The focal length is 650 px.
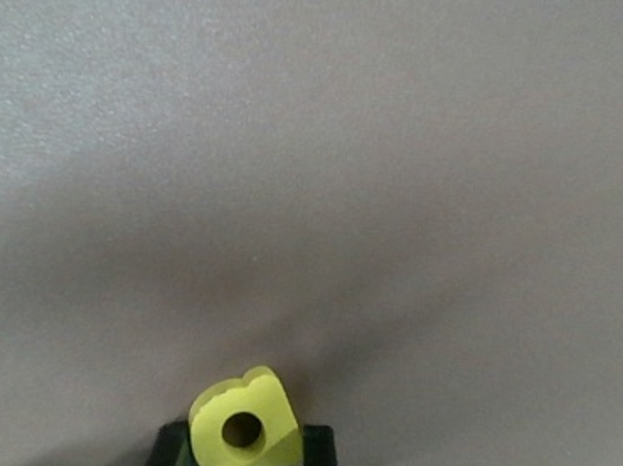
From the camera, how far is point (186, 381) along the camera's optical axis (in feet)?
0.512

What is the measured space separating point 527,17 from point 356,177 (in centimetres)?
6.1

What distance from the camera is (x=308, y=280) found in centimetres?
16.1

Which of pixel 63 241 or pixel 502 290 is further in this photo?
pixel 502 290

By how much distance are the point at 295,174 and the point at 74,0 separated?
63 mm

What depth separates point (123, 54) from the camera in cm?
14.5

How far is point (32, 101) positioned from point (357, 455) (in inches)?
4.59

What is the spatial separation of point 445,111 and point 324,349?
67 mm

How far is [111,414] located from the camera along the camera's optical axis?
153mm

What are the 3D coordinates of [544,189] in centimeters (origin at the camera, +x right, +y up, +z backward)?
(6.1, 1.2, -17.4)

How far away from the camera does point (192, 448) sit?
0.153m

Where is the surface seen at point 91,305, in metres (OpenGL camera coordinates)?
(-0.051, -0.017, -0.149)

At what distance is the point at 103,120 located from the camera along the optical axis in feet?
0.477

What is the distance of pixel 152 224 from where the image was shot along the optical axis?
150 millimetres

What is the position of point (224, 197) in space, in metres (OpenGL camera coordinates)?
(-0.021, 0.008, -0.154)

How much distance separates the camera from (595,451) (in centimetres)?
18.6

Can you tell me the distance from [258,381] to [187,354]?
0.063 feet

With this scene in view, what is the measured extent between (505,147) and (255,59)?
0.068 meters

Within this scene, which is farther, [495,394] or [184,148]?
[495,394]

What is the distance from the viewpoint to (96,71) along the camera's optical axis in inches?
5.66

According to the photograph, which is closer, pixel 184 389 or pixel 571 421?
pixel 184 389
